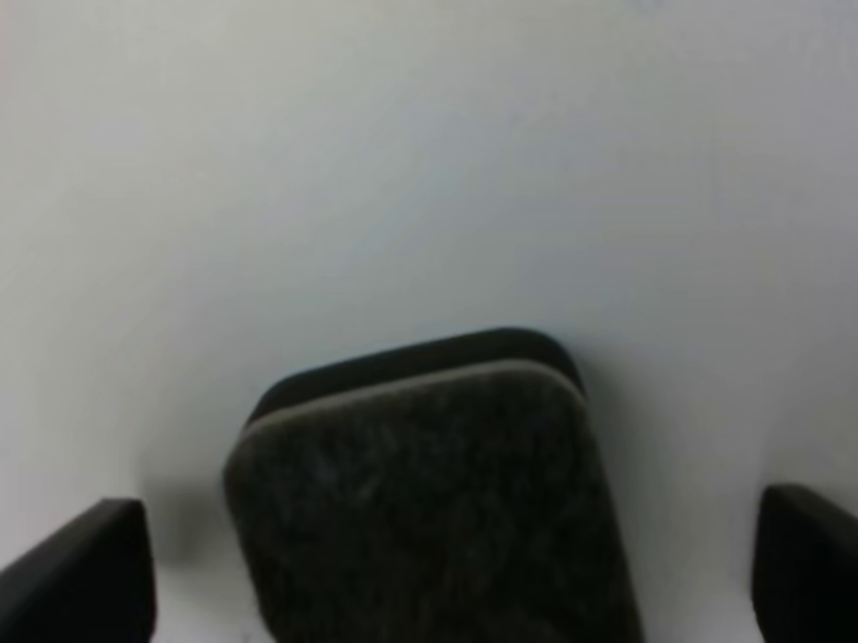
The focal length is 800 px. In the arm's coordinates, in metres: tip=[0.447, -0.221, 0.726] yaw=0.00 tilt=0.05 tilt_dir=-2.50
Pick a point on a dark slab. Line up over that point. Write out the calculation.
Dark slab: at (429, 497)
Spot straight below the gripper: (458, 535)
Gap right in the image ≈ -0.004 m
Gap up in the image ≈ 0.017 m
Image right, in the arm's axes = (cos(yaw), sin(yaw)) = (cos(0.00), sin(0.00)) = (1.000, 0.000)
Image up, in the arm's axes = (-sin(yaw), cos(yaw)) = (0.000, 1.000)
Move = gap right * image right + gap up * image up = -0.004 * (1.000, 0.000) + 0.017 * (0.000, 1.000) = (-0.004, 0.017) m
Goal = tip + move = (0.447, -0.221) + (-0.004, 0.017) = (0.443, -0.204) m
Length of the move = sqrt((-0.004)^2 + 0.017^2) = 0.017 m
Lined up before moving (within 0.02 m)? 0.017 < 0.02, so yes
